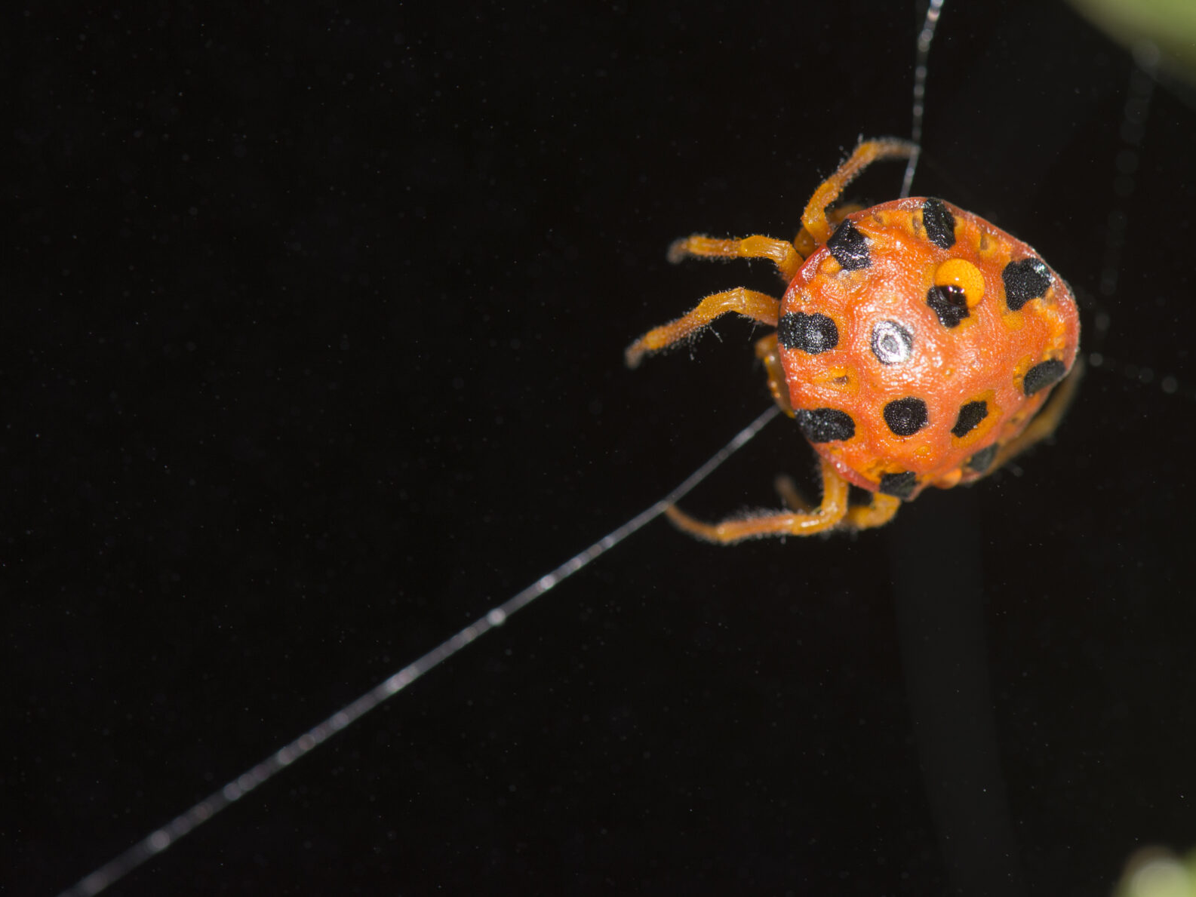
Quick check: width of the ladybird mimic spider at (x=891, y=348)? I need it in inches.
0.3 in
